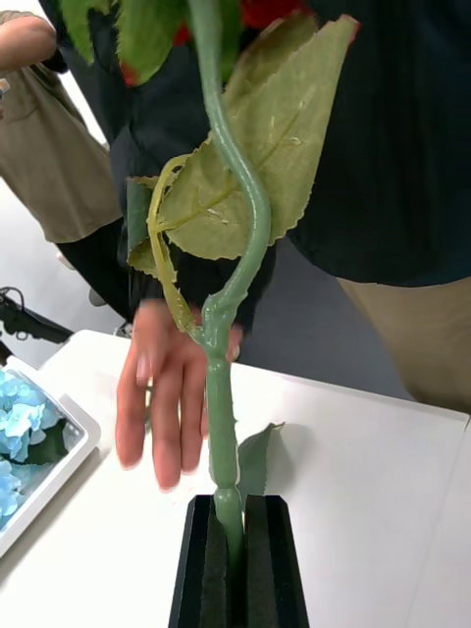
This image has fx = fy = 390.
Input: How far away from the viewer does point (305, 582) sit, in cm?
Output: 32.8 cm or so.
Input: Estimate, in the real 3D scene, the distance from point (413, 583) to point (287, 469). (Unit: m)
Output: My estimate is 0.150 m.
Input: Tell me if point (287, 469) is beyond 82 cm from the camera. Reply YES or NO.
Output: NO.
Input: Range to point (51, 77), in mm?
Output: The camera is 1125 mm from point (51, 77).
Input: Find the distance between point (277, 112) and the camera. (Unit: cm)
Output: Roughly 10.3 cm from the viewpoint.
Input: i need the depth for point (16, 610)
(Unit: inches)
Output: Its depth is about 17.7 in.
